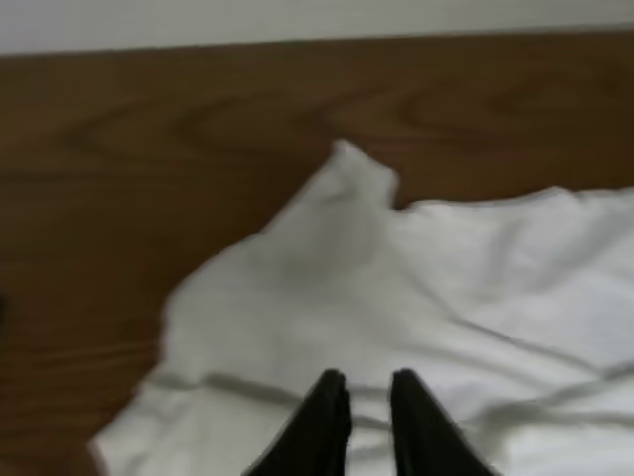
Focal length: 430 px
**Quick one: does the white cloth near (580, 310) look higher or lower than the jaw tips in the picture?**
The white cloth near (580, 310) is higher in the picture.

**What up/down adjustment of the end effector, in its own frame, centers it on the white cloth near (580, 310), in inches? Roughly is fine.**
It's 5 in down.

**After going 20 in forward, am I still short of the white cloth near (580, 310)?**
no

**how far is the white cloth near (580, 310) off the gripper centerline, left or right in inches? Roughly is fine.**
About 7 in right.

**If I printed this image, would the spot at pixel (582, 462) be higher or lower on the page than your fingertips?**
In the image, the spot at pixel (582, 462) appears lower than the fingertips.

